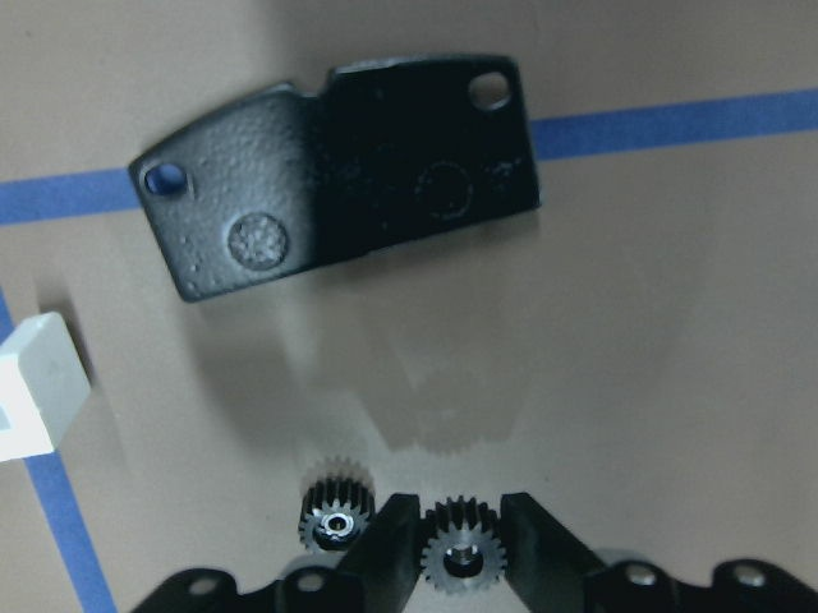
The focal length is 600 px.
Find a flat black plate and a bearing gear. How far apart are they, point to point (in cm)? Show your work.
Flat black plate: pixel (339, 166), depth ≈ 13.9 cm
Bearing gear: pixel (460, 558), depth ≈ 14.5 cm
Offset in the image plane ≈ 9.8 cm
Depth offset = 14.5 - 13.9 = 0.6 cm
Distance = √(offset in the image plane² + depth offset²) = √(9.8² + 0.6²) = 9.8 cm
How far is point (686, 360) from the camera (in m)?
0.173
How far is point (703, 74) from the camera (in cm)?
14.3
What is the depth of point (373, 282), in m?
0.159
